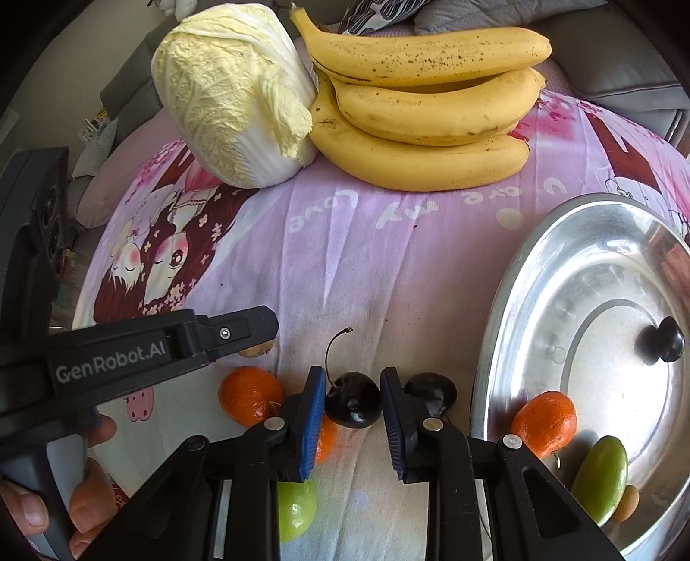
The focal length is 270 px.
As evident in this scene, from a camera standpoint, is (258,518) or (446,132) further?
(446,132)

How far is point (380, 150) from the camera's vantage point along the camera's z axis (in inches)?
6.20

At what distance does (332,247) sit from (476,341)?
0.359 feet

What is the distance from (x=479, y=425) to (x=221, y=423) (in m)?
0.167

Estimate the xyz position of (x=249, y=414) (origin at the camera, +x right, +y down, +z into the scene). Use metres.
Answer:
(-0.056, 0.062, 0.131)

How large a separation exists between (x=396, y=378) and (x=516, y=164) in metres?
0.174

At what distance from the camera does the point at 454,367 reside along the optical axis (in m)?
0.132

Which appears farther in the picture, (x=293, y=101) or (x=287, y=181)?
(x=287, y=181)

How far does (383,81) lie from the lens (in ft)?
0.402

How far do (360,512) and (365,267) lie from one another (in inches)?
5.92

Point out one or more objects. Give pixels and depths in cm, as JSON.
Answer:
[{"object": "dark cherry", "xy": [354, 398], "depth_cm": 12.1}, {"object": "bedsheet", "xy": [388, 268], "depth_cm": 16.1}]

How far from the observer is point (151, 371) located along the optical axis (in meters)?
0.051

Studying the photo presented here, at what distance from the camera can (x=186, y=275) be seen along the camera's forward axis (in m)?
0.221

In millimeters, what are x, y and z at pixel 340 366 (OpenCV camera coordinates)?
(-5, 37, 153)

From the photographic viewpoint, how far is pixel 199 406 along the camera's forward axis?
17.1 centimetres

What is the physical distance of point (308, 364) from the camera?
0.159 meters

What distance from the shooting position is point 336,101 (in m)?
0.152

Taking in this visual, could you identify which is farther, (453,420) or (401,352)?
(401,352)
